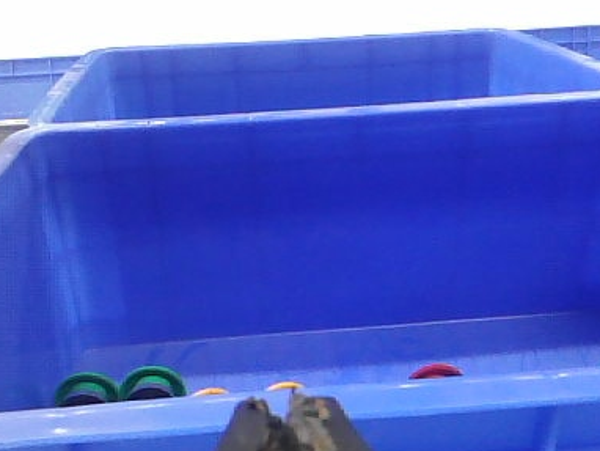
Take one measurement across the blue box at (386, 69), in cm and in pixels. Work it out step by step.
True span ~ 42.8 cm
Opposite edges: (55, 87), (592, 59)
Span in the image = sqrt((592 - 55)**2 + (87 - 59)**2) = 538 px
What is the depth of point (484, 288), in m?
0.55
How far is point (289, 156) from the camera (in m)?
0.49
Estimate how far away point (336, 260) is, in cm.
52.9
